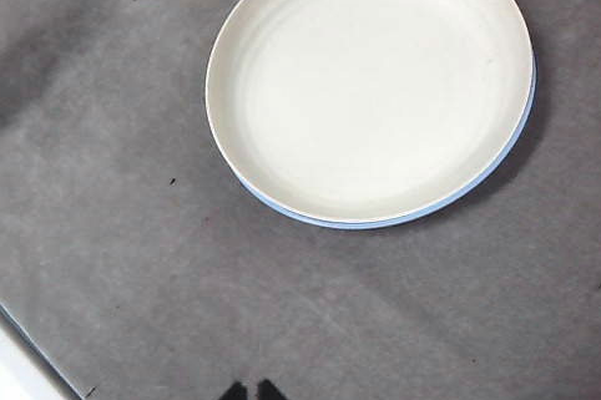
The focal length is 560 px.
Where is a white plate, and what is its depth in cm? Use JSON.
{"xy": [370, 89], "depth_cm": 37.9}
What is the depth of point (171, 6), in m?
0.464
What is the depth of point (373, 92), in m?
0.378
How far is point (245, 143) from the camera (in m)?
0.385
